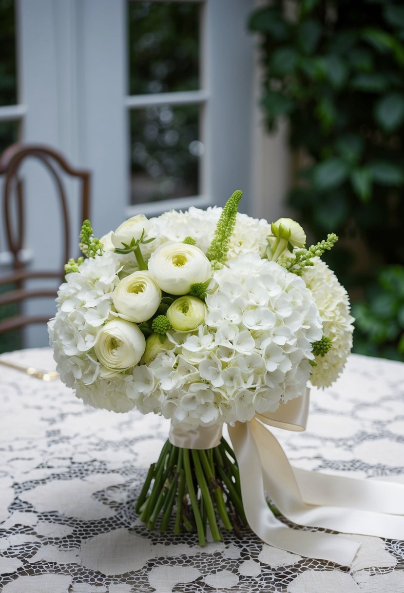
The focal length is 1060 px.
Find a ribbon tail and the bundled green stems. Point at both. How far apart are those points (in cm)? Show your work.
Ribbon tail: pixel (268, 518), depth ≈ 94.3 cm
Bundled green stems: pixel (193, 491), depth ≈ 92.6 cm
Difference across the image ≈ 7.1 cm
Depth difference = 94.3 − 92.6 = 1.7 cm
Total distance = √(difference across the image² + depth difference²) = √(7.1² + 1.7²) = 7.3 cm
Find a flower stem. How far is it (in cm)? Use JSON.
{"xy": [194, 497], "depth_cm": 93.0}
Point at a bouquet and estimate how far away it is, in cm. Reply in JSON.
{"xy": [200, 345], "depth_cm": 84.6}
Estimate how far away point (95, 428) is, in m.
1.156
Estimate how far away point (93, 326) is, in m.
0.865
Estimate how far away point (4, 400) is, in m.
1.221
